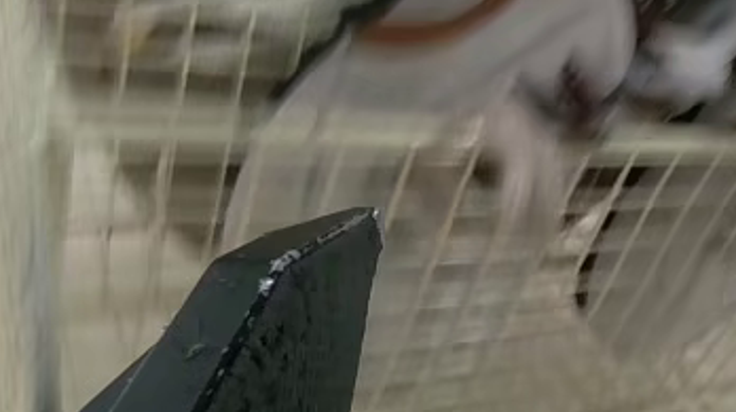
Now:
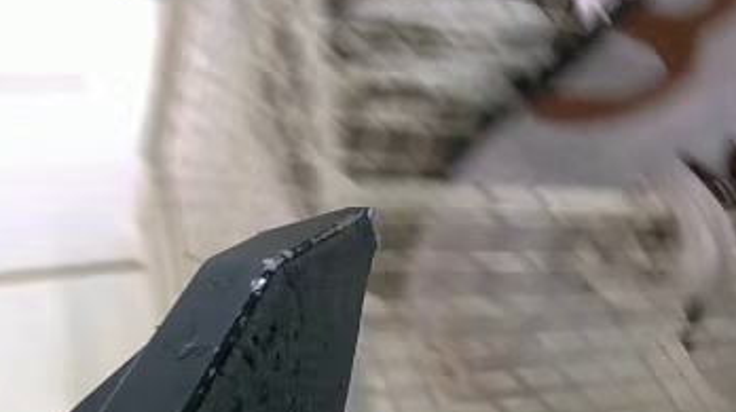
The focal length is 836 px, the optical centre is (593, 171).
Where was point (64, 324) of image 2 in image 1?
out of view
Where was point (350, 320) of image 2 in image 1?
on the gripper
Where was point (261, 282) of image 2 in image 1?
on the gripper
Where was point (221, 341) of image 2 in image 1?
on the gripper
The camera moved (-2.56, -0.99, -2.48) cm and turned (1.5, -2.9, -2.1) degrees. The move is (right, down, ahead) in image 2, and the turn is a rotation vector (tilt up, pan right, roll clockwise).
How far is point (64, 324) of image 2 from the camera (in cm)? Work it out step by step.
Same point in image 1: out of view, so can't triangulate
Depth ~ 24.0 cm
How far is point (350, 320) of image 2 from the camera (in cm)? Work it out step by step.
Same point in image 1: it moves with the camera, so can't triangulate
Depth ~ 9.2 cm
